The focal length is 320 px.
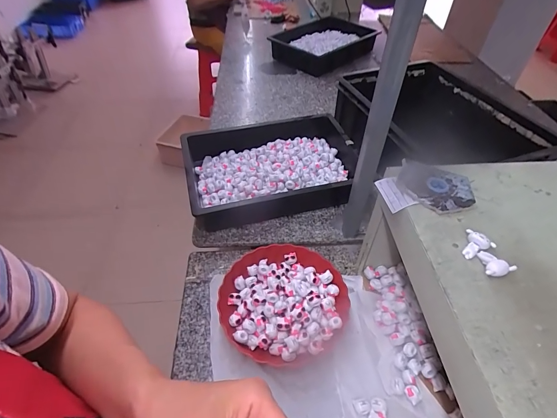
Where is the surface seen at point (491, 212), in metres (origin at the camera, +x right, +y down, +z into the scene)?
(0.288, 0.005, 0.434)

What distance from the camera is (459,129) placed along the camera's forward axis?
1.00 meters

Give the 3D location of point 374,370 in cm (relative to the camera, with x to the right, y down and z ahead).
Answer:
(16.5, 27.8, 55.0)

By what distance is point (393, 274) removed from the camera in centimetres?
65.1

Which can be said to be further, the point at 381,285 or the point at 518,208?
the point at 381,285

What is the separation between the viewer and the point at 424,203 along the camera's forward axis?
0.44 meters

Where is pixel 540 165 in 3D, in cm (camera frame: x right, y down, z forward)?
(41.2, -6.8, 50.7)

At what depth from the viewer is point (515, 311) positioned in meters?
0.34

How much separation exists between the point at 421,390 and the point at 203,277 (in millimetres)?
455

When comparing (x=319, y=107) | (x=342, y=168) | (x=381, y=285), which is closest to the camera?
(x=381, y=285)

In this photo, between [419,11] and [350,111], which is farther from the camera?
[350,111]

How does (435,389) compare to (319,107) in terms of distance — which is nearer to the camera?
(435,389)

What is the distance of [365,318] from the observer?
0.62 m

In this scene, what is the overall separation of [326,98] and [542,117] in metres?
0.79

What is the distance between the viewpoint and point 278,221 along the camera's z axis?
805mm

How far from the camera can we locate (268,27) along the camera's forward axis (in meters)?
2.03

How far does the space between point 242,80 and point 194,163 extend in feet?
2.17

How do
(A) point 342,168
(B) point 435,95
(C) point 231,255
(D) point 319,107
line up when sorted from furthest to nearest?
(D) point 319,107
(B) point 435,95
(A) point 342,168
(C) point 231,255

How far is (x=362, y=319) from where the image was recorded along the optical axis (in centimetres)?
62.0

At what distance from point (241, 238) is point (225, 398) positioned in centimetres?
56.9

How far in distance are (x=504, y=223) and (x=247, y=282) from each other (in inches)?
18.01

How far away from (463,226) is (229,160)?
0.65 m

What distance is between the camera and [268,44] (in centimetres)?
155.8
